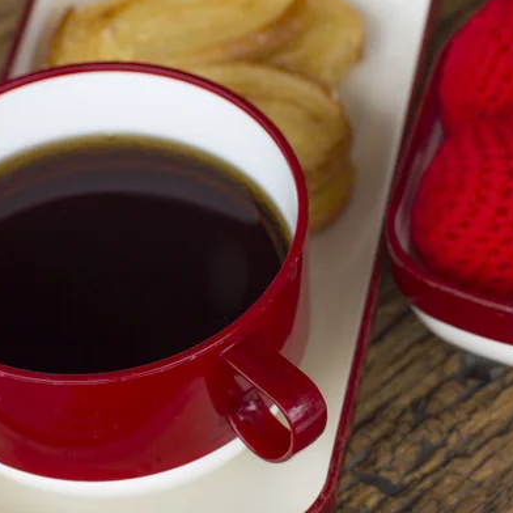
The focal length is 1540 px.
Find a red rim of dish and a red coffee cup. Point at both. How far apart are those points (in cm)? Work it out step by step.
Red rim of dish: at (73, 71), depth ~ 35.0 cm
Red coffee cup: at (126, 398), depth ~ 30.0 cm
Gap across the image ~ 7.1 cm
Depth gap = 35.0 - 30.0 = 5.0 cm
Total distance = sqrt(gap across the image**2 + depth gap**2) = sqrt(7.1**2 + 5.0**2) = 8.7 cm
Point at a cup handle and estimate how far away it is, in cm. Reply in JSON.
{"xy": [282, 395], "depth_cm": 29.2}
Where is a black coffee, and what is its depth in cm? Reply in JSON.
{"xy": [96, 254], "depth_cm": 34.9}
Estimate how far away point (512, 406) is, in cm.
35.7
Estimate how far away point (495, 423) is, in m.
0.35
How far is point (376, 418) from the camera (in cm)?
35.7
